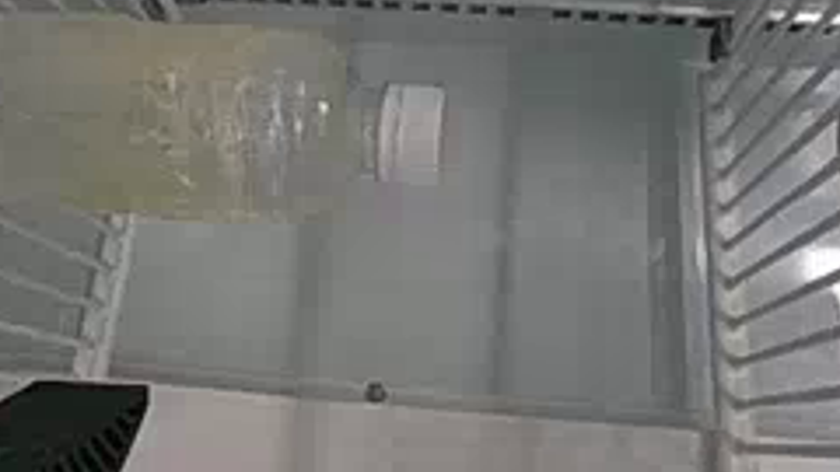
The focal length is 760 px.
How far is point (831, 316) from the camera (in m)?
0.358
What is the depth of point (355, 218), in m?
0.386
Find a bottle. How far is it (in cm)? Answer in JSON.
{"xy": [106, 113], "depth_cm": 21.1}
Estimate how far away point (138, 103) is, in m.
0.209
